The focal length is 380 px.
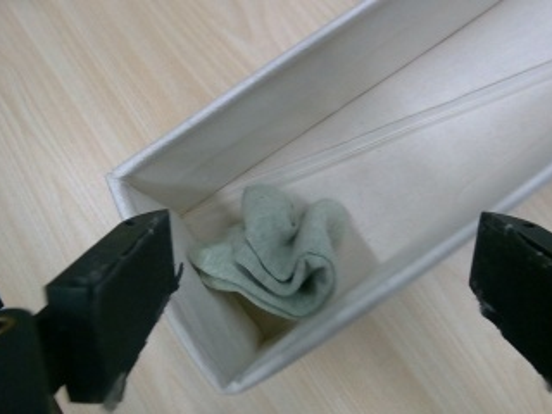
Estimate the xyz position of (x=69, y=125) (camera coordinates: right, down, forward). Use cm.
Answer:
(-14.7, -5.8, 27.1)

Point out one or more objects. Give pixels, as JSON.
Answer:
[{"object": "crumpled grey-green cloth", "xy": [276, 250]}]

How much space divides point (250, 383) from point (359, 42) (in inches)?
6.39

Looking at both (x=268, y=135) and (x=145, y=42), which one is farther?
(x=145, y=42)

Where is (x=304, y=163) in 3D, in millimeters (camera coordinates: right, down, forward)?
(19, -29, 248)

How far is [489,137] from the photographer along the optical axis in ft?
0.804

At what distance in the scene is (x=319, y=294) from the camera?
199mm

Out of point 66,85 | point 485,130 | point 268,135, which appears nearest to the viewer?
point 268,135

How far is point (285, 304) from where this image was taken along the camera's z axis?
19.8 centimetres

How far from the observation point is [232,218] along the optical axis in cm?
24.3

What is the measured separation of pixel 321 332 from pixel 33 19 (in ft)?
1.031

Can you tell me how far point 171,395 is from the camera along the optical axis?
23.3cm

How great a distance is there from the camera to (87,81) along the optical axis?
0.909 ft

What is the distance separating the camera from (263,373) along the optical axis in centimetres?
13.4

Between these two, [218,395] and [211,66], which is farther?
[211,66]

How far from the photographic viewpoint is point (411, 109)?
9.88 inches

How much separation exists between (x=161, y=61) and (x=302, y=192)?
14.4 cm

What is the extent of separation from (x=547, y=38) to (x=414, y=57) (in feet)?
0.314
